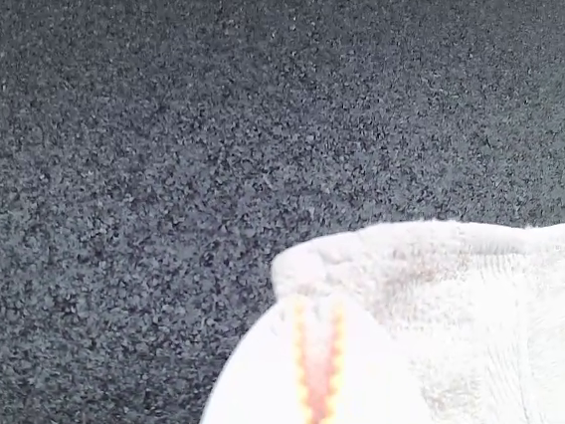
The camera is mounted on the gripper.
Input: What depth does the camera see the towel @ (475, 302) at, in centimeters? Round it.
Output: ~16 cm
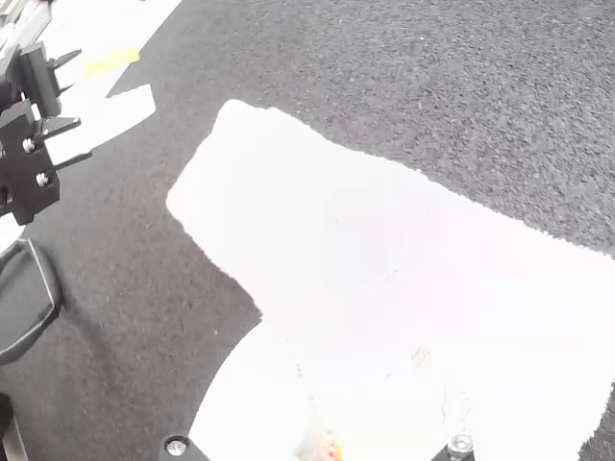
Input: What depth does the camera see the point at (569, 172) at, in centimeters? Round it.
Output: ~20 cm
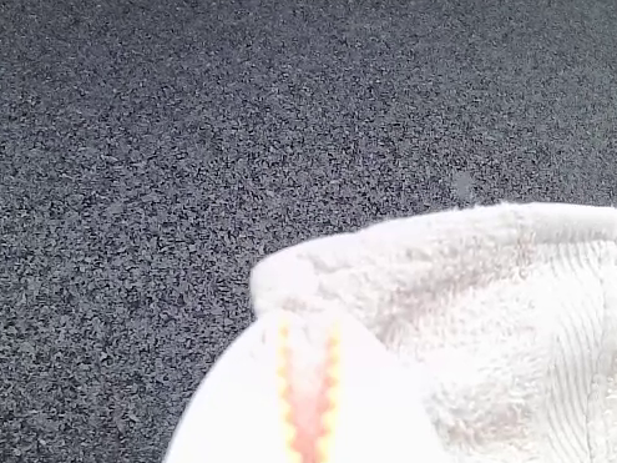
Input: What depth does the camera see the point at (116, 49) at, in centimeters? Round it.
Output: ~27 cm
